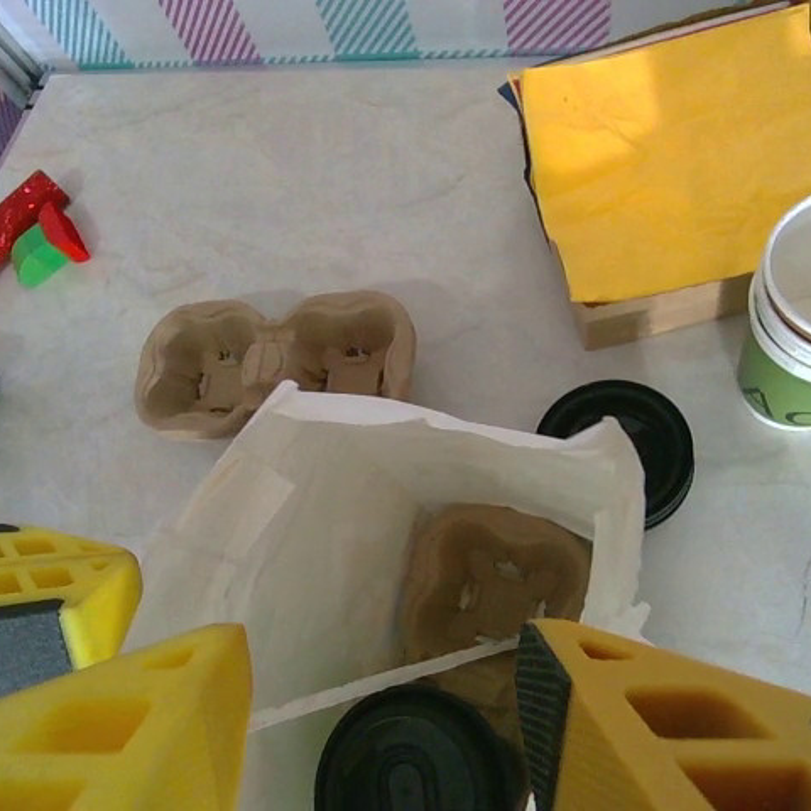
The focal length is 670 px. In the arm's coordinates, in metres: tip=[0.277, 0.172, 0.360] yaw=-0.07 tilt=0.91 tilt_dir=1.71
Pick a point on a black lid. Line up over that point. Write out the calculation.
Black lid: pixel (416, 751)
Going straight down, the gripper lands at: (533, 692)
Offset right in the picture ≈ -0.044 m
Offset up in the picture ≈ -0.024 m
Picture right, in the arm's axes = (cos(yaw), sin(yaw)) = (cos(-0.07), sin(-0.07)) = (0.998, -0.070)
Picture up, in the arm's axes = (-sin(yaw), cos(yaw)) = (0.070, 0.998)
Move = offset right · picture right + offset up · picture up = -0.044 · (0.998, -0.070) + (-0.024) · (0.070, 0.998) = (-0.046, -0.021) m
New position = tip + move = (0.277, 0.172) + (-0.046, -0.021) = (0.231, 0.151) m
Distance to move = √((-0.046)² + (-0.021)²) = 0.051 m
Lined up already (within 0.02 m)? 0.051 ≥ 0.02, so no
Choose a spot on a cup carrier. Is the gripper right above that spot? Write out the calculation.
Cup carrier: pixel (492, 583)
Going straight down, the gripper lands at: (533, 692)
Offset right in the picture ≈ -0.018 m
Offset up in the picture ≈ 0.064 m
Picture right, in the arm's axes = (cos(yaw), sin(yaw)) = (cos(-0.07), sin(-0.07)) = (0.998, -0.070)
Picture up, in the arm's axes = (-sin(yaw), cos(yaw)) = (0.070, 0.998)
Move = offset right · picture right + offset up · picture up = -0.018 · (0.998, -0.070) + 0.064 · (0.070, 0.998) = (-0.013, 0.065) m
New position = tip + move = (0.277, 0.172) + (-0.013, 0.065) = (0.264, 0.237) m
Distance to move = √((-0.013)² + 0.065²) = 0.066 m
Lined up (within 0.02 m)? 0.066 ≥ 0.02, so no
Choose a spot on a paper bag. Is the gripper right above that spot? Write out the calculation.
Paper bag: pixel (350, 560)
Going straight down, the gripper lands at: (533, 692)
Offset right in the picture ≈ -0.077 m
Offset up in the picture ≈ 0.062 m
Picture right, in the arm's axes = (cos(yaw), sin(yaw)) = (cos(-0.07), sin(-0.07)) = (0.998, -0.070)
Picture up, in the arm's axes = (-sin(yaw), cos(yaw)) = (0.070, 0.998)
Move = offset right · picture right + offset up · picture up = -0.077 · (0.998, -0.070) + 0.062 · (0.070, 0.998) = (-0.073, 0.067) m
New position = tip + move = (0.277, 0.172) + (-0.073, 0.067) = (0.204, 0.239) m
Distance to move = √((-0.073)² + 0.067²) = 0.099 m
Lined up (within 0.02 m)? 0.099 ≥ 0.02, so no
